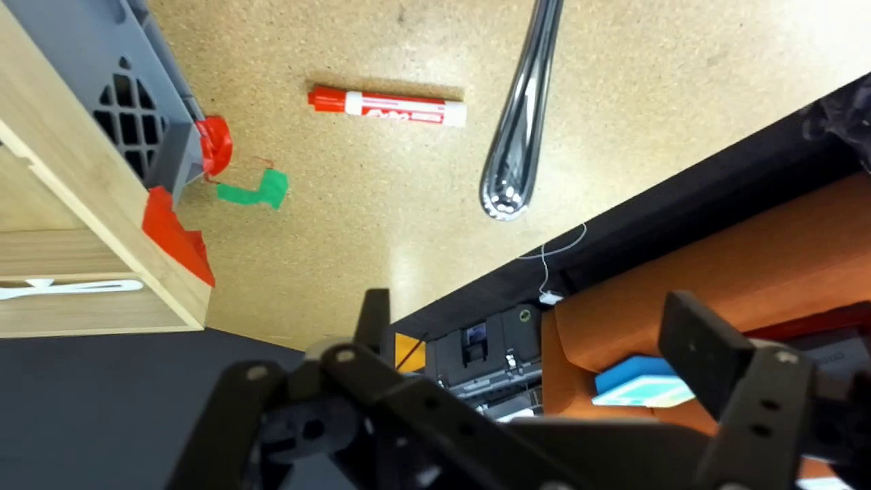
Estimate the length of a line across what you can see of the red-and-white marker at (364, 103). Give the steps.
Actual span ~ 12.6 cm
Opposite edges: (308, 97), (466, 115)
Span in the image = sqrt((466 - 308)**2 + (115 - 97)**2) = 159 px
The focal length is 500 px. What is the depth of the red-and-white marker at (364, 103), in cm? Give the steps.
Distance = focal length * actual span / span in the image = 500 * 12.6 / 159 = 39.6 cm
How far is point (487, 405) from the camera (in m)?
3.037
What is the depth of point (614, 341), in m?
2.090
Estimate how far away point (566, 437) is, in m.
0.092
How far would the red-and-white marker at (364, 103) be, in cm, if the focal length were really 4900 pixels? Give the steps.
Distance = focal length * actual span / span in the image = 4900 * 12.6 / 159 = 388.3 cm
